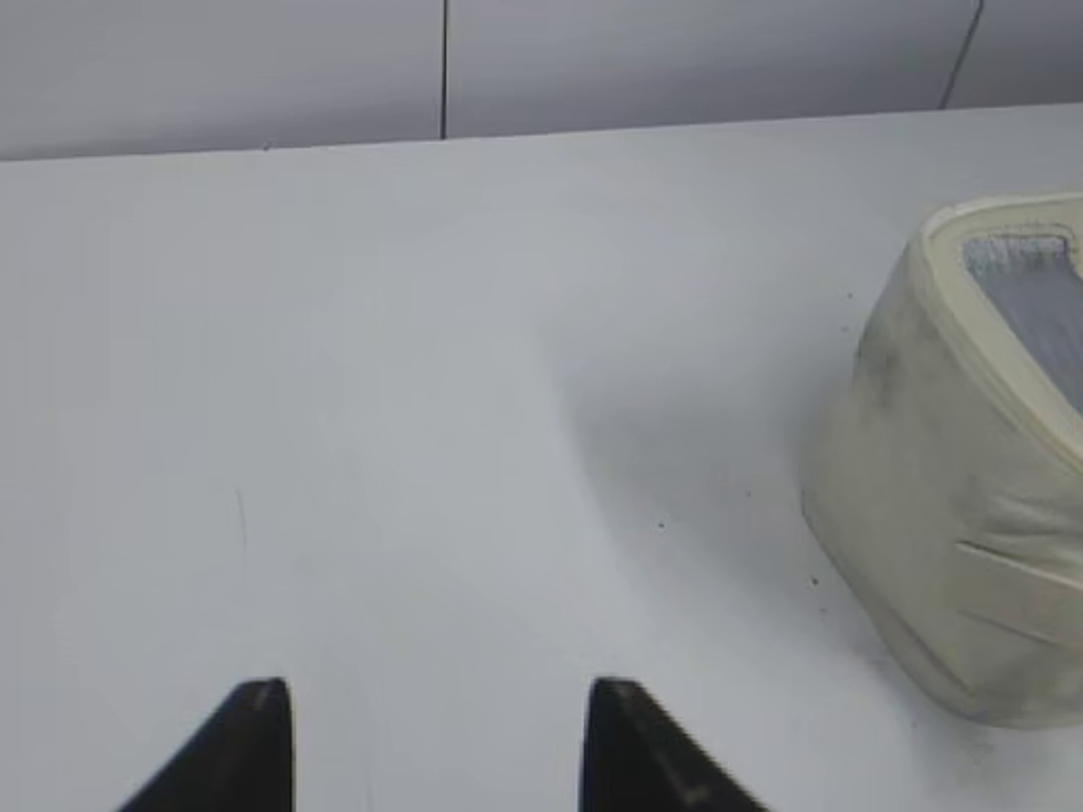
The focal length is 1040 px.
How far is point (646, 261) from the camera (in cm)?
59.2
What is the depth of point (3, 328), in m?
0.543
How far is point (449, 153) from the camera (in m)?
0.667
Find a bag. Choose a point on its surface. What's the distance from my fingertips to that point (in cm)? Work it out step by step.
Where the fingertips would meet: at (438, 778), depth ~ 12.0 cm
Bag: at (974, 487), depth ~ 33.7 cm
Ahead = object depth - fingertip depth = 33.7 - 12.0 = 21.7 cm
Right of the fingertips ~ 17.7 cm
Down from the fingertips ~ -3.0 cm
Straight-line distance = sqrt(ahead**2 + right**2 + down**2) = sqrt(21.7**2 + 17.7**2 + (-3.0)**2) = 28.2 cm
